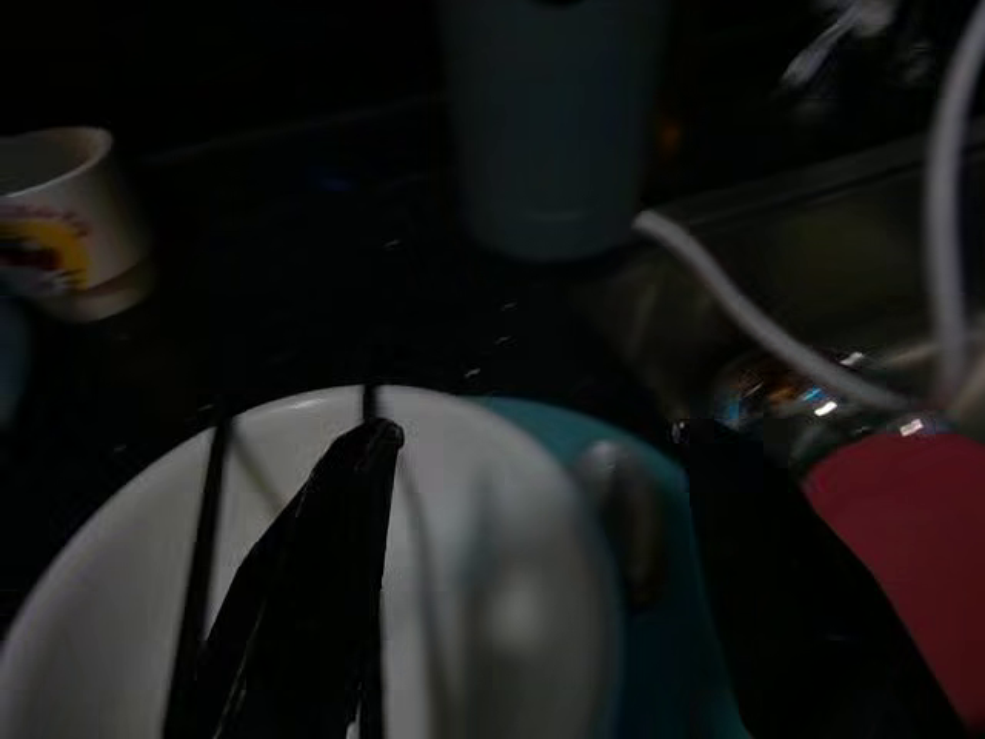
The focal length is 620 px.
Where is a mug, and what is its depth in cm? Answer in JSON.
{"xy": [60, 224], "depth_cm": 31.8}
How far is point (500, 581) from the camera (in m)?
0.199
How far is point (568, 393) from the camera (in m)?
0.300
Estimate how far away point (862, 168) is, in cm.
45.6
